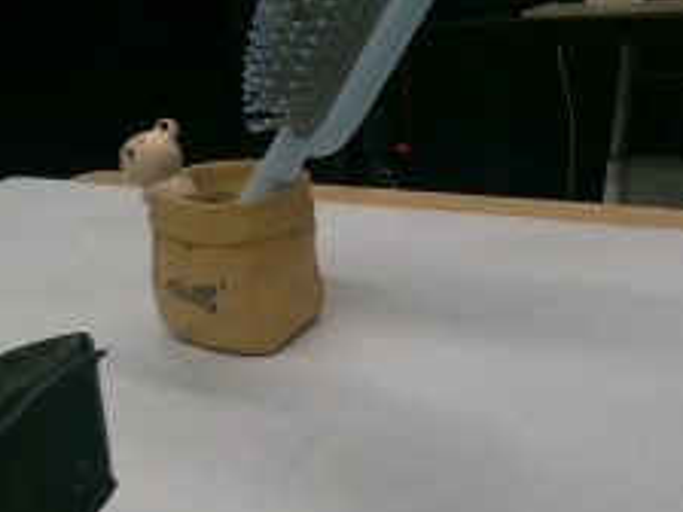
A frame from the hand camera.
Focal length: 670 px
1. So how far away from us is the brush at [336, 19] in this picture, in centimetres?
21.9
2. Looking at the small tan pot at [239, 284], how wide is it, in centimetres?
7.7
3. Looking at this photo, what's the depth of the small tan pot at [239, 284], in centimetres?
30.0
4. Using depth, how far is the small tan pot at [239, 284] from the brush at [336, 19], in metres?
0.125
